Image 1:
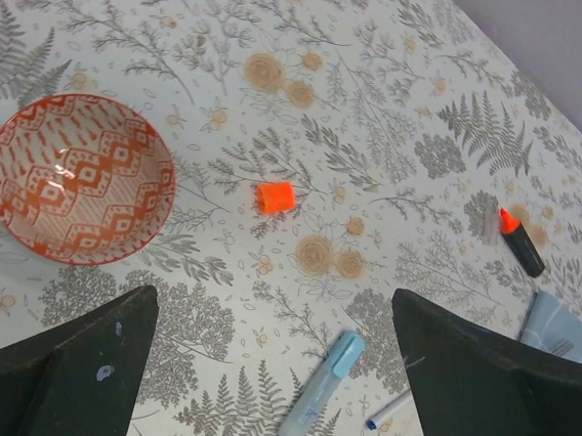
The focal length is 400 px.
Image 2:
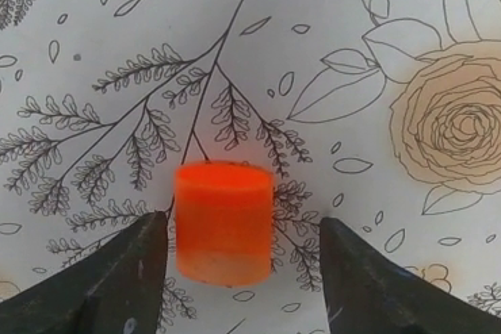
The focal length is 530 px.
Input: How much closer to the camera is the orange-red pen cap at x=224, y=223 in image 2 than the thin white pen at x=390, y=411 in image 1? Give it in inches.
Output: 11 in
